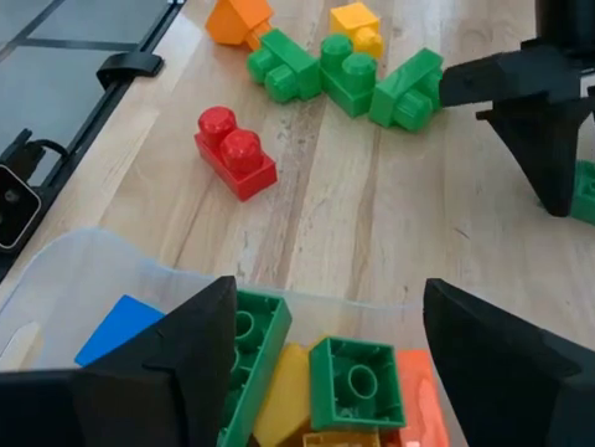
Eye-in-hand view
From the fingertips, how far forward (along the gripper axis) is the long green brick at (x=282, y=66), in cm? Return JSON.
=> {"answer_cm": 25}
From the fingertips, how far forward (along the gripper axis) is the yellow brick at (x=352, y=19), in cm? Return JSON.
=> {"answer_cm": 28}
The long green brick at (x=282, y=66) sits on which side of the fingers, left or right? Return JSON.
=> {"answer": "left"}
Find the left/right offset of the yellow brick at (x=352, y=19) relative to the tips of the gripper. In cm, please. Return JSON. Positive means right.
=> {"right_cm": 4}
